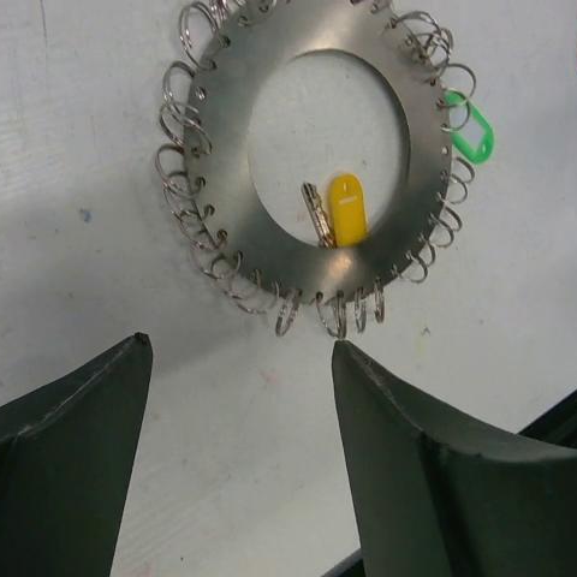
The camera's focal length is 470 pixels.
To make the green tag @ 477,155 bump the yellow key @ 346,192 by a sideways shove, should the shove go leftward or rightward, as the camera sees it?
Leftward.
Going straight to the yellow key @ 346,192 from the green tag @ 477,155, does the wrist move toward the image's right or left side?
Left.
